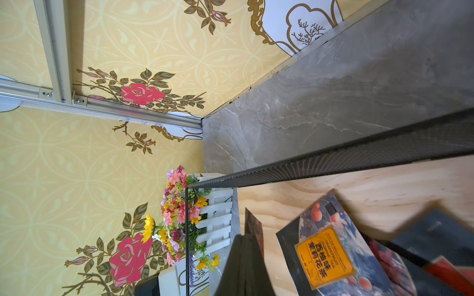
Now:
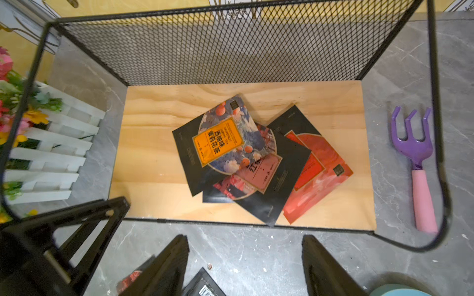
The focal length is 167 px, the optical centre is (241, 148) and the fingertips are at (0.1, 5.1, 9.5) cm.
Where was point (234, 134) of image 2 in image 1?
[340, 255]
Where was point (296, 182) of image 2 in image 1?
out of view
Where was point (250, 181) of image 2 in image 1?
out of view
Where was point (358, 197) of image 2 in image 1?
out of view
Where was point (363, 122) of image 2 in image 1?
out of view
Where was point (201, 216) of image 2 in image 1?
out of view
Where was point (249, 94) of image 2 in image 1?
[348, 189]
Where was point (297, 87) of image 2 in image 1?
[433, 171]
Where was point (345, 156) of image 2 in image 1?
out of view
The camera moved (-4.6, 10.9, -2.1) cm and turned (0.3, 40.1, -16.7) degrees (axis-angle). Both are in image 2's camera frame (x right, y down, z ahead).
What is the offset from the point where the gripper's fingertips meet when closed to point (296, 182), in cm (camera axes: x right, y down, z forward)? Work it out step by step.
In image 1: out of view, so can't triangulate
Depth by eye: about 17.2 cm
Right of the camera: about 5.7 cm
Down from the camera: about 3.2 cm
From the fingertips = (right, down, depth) - fingertips = (5.7, 3.2, 17.2) - (0.1, 5.1, 9.5) = (5.6, -1.9, 7.7) cm
Would closing now pinch that exact spot? no
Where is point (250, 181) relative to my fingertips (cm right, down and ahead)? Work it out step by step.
In image 1: out of view, so can't triangulate
Depth by eye: about 17.0 cm
Right of the camera: about 0.9 cm
Down from the camera: about 3.1 cm
From the fingertips = (right, down, depth) - fingertips = (0.9, 3.1, 17.0) - (0.1, 5.1, 9.5) = (0.8, -2.0, 7.5) cm
Would closing now pinch that exact spot? no
